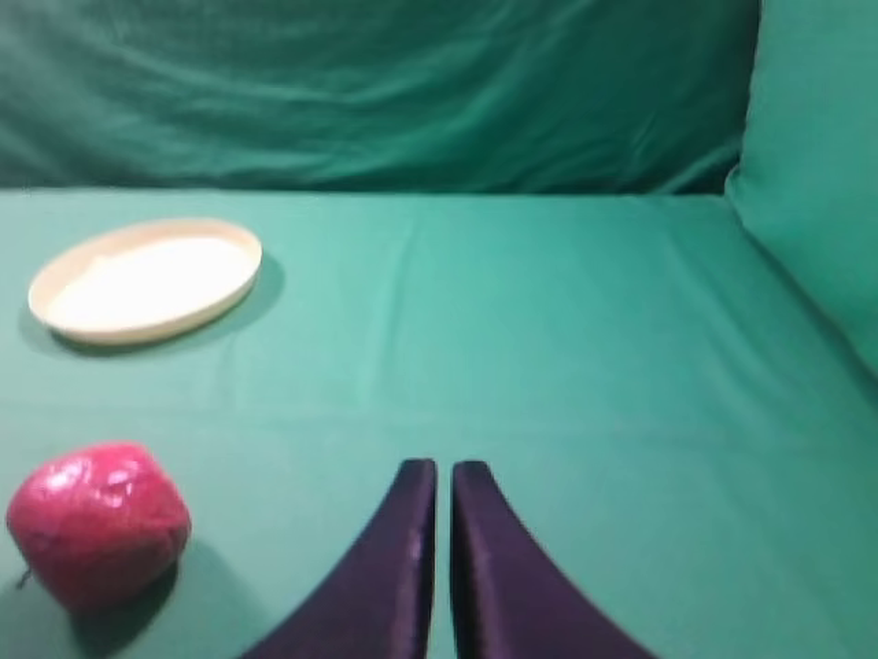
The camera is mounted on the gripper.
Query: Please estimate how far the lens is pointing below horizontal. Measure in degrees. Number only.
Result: 36
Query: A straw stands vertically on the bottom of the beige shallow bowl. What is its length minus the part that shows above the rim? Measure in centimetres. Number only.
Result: 2
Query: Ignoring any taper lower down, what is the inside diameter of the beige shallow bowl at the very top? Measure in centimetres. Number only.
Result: 18
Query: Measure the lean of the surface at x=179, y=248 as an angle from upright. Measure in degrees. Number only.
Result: 86
